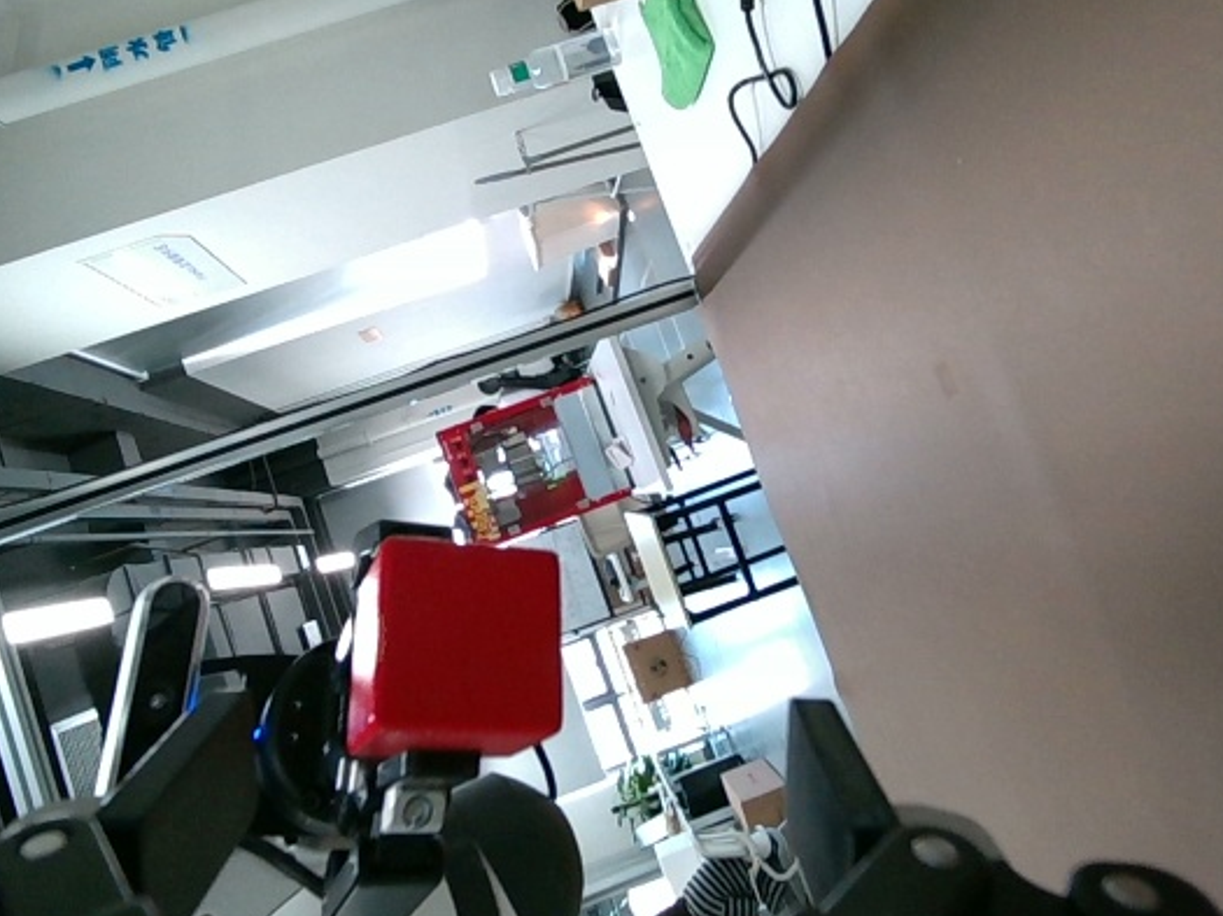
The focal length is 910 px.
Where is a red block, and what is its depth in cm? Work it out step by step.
Position in the image: (455, 660)
Endpoints: (352, 649), (557, 649)
Size in the image = 557 - 352 = 205 px
Physical size ≈ 4.7 cm
Depth = focal length * physical size / size in the image = 910 * 4.7 / 205 = 20.9 cm
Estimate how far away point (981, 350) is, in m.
0.68
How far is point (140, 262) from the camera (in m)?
2.85
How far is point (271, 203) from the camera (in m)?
2.77
